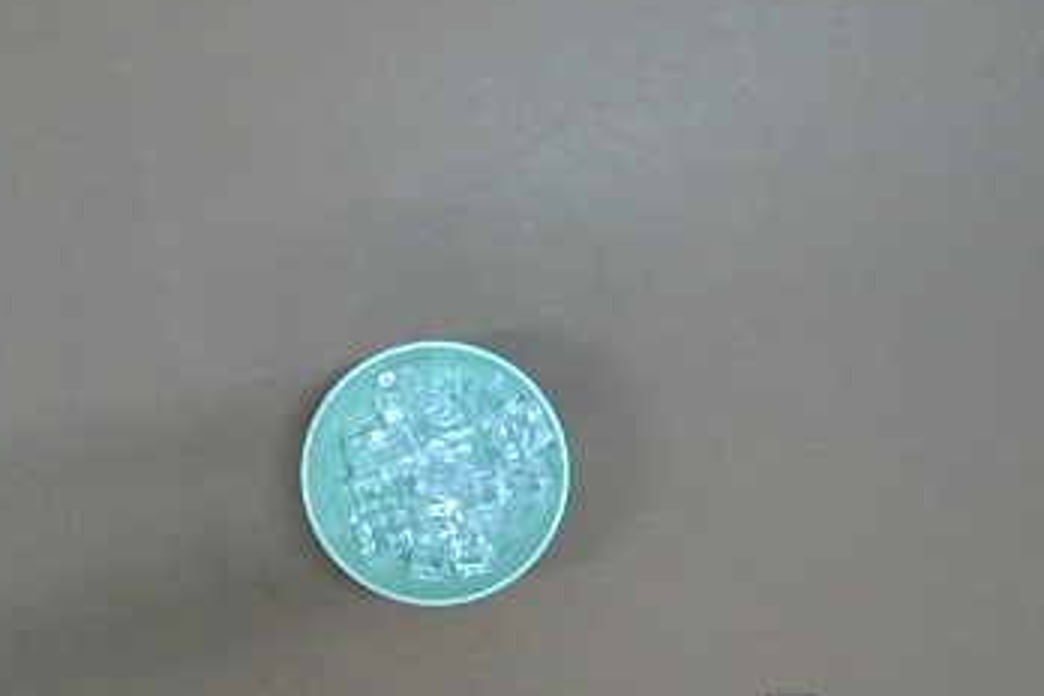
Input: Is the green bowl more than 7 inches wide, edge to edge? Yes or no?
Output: no
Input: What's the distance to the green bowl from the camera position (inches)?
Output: about 23.6 inches
